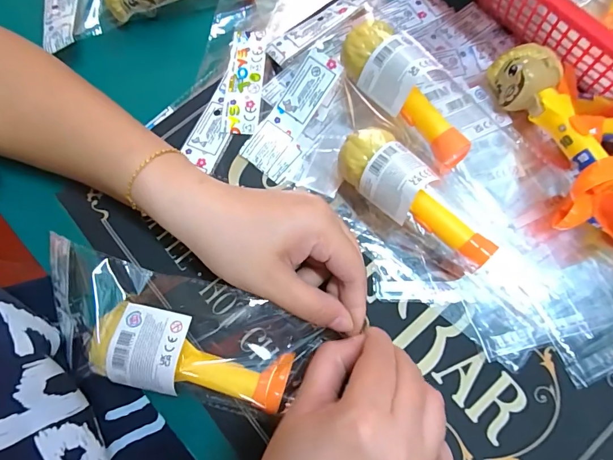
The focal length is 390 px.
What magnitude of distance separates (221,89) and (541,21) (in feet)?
0.823

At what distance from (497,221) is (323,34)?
200 millimetres

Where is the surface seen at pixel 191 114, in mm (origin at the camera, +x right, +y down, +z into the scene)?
(-94, -94, 318)

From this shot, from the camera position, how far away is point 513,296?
0.267 metres

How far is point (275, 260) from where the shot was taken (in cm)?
21.8

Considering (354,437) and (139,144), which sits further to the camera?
(139,144)

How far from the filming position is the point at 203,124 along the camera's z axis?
313 mm

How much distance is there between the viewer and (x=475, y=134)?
0.302m

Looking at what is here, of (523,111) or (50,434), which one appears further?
(523,111)

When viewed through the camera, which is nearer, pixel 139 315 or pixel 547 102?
pixel 139 315

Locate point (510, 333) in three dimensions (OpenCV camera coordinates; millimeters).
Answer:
(136, 70, 262)

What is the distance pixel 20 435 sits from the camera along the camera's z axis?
7.84 inches

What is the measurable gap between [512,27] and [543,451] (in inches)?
12.39

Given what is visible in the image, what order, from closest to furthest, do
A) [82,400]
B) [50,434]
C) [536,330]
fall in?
[50,434] → [82,400] → [536,330]

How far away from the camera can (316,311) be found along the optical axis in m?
0.229

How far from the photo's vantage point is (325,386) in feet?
0.679

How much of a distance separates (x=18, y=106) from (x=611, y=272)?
1.351ft

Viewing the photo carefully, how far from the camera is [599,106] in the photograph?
28.5 centimetres

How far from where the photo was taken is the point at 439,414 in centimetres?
20.3

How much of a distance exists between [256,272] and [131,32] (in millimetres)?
267

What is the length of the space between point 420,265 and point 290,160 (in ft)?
0.410

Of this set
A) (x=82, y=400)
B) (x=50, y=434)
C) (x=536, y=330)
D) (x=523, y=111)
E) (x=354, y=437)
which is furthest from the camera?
(x=523, y=111)

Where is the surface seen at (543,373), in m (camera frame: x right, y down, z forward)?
(0.155, 0.094, 0.256)
